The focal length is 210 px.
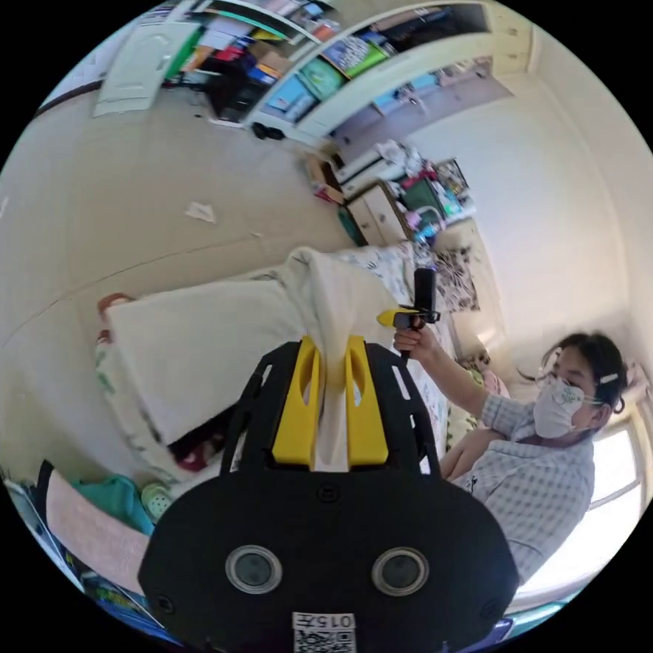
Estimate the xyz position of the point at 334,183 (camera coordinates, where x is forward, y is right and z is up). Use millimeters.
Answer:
(1399, 58, 1130)

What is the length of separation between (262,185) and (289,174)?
33.2 cm

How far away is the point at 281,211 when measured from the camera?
106.2 cm

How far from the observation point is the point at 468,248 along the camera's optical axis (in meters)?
1.417

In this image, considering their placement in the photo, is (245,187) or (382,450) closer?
(382,450)

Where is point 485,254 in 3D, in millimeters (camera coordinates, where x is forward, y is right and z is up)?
(1474, 1454, 669)

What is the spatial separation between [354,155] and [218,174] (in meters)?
1.200

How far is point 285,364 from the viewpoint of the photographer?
96 millimetres

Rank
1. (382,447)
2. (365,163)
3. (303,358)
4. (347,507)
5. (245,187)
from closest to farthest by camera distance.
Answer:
(347,507)
(382,447)
(303,358)
(245,187)
(365,163)

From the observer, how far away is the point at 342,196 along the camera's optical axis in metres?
1.451

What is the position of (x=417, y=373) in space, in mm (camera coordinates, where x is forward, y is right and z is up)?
(842, 402, -206)

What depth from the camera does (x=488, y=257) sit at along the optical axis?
1.485 meters

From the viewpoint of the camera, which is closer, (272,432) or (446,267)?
(272,432)

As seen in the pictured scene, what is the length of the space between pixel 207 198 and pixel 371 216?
3.861ft

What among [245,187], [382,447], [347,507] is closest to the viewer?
[347,507]

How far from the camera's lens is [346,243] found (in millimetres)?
1487

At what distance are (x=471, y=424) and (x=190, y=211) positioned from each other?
6.573 ft

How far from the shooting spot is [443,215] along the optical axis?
1283mm

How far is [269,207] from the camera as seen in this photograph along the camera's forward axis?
100.2cm

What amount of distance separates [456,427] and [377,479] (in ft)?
5.023

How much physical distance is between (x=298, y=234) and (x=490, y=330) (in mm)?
1987

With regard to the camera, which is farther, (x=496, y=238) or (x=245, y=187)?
(x=496, y=238)

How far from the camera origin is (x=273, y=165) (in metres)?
1.104
